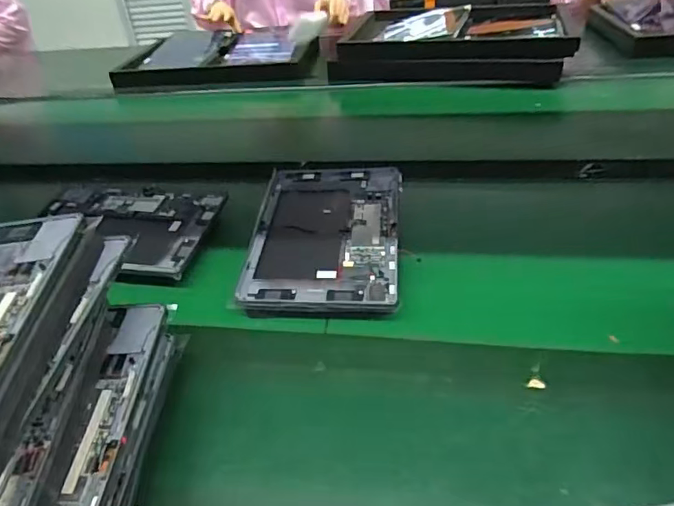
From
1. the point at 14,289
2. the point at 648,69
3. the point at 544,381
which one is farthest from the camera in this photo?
the point at 648,69

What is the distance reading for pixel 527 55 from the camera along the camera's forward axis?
3.062 ft

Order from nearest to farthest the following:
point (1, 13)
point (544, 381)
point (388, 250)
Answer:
point (544, 381), point (388, 250), point (1, 13)

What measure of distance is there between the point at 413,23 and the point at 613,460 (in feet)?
3.162

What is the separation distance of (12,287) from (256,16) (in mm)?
1202

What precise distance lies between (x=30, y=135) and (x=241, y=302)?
1.109 meters

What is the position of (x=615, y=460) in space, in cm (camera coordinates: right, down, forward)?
(20.6, 15.4, 39.8)

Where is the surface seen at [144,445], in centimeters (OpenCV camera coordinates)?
(-14.1, 14.0, 36.7)

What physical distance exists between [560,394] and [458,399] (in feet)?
0.275

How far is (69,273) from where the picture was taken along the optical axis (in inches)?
13.42

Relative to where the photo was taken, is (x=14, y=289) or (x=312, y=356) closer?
(x=14, y=289)

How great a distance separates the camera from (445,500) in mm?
377

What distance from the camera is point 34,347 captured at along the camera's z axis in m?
0.295

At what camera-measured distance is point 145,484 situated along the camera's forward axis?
0.363 metres

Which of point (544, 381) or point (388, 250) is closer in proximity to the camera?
point (544, 381)

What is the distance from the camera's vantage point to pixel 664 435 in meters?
0.407

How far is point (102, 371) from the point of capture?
37.9 cm

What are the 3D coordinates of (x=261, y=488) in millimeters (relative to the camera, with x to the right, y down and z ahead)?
(-56, 174, 380)

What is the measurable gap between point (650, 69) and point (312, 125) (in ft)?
2.106

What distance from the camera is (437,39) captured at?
987 mm

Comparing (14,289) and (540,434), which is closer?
(14,289)

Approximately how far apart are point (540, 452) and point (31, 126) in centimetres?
135.3

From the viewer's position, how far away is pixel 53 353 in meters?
0.312
